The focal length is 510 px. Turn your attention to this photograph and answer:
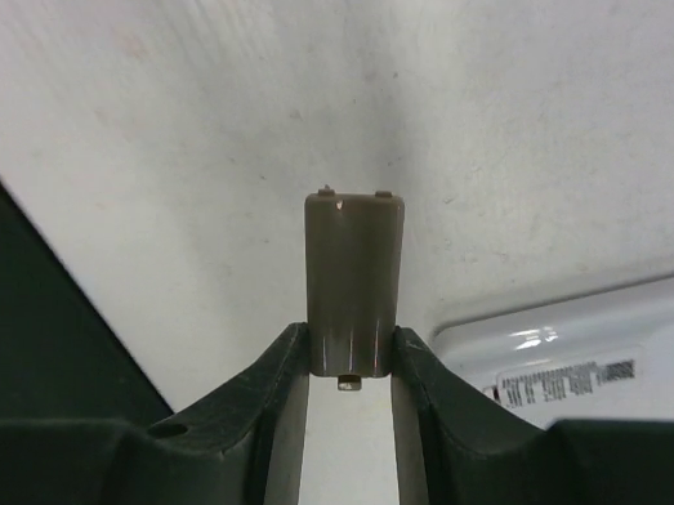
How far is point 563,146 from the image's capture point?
6.64 inches

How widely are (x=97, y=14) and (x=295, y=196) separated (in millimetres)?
80

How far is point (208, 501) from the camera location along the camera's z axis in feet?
0.170

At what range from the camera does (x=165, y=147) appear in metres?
0.174

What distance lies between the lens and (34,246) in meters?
0.199

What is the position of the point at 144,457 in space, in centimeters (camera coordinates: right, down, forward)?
(-1.5, 1.6, 4.0)

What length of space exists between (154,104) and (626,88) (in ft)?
0.496

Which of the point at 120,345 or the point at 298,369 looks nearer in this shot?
the point at 298,369

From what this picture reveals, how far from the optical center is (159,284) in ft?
0.673

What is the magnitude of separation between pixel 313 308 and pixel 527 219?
0.312 feet

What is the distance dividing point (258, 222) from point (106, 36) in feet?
0.244

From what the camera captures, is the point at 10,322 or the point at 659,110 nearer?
the point at 659,110

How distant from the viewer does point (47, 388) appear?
0.782 feet

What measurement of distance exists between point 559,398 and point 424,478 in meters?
0.155

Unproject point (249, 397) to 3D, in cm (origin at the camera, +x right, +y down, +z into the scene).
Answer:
(-1.5, 2.6, 8.9)

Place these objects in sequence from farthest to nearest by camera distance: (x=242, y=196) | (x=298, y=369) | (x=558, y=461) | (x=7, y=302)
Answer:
1. (x=7, y=302)
2. (x=242, y=196)
3. (x=298, y=369)
4. (x=558, y=461)

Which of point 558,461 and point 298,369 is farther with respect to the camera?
point 298,369

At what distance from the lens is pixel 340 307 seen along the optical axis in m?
0.131

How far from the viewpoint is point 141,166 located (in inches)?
7.03

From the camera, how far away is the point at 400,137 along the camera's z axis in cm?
16.9

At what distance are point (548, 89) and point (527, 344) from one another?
0.307 ft

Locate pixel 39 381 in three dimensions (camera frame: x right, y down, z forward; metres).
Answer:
(-0.137, 0.060, 0.236)

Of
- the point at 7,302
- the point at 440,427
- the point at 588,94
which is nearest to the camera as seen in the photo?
the point at 440,427
